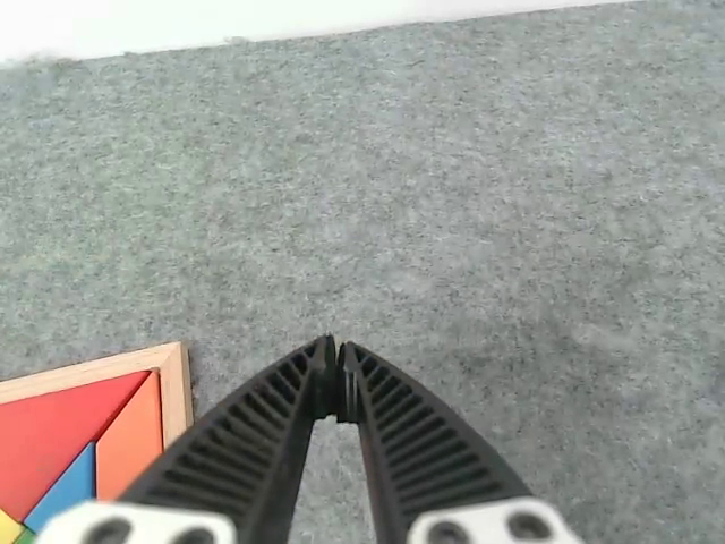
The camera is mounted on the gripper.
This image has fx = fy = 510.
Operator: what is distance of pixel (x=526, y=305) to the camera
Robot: 235 mm
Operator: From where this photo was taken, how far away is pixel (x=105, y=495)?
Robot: 193 mm
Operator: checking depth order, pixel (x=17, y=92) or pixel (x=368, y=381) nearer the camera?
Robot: pixel (x=368, y=381)
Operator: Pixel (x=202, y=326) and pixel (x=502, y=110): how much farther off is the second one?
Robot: 65 mm
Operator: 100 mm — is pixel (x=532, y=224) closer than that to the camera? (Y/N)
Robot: N
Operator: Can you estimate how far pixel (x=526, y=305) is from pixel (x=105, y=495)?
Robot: 189 mm
